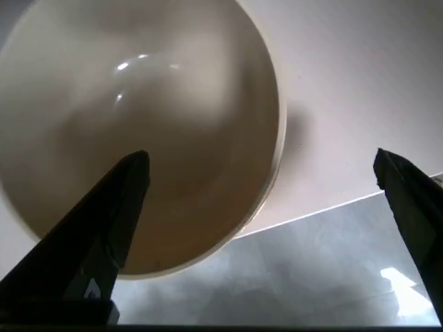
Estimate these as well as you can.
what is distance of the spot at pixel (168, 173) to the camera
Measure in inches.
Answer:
7.0in
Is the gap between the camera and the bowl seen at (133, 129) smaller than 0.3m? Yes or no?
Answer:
Yes
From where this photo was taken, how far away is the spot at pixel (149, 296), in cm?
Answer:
66.2cm
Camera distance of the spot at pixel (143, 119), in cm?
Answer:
17.9cm
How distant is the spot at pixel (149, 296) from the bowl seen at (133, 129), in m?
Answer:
0.580m
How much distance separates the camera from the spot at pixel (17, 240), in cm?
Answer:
21.7cm
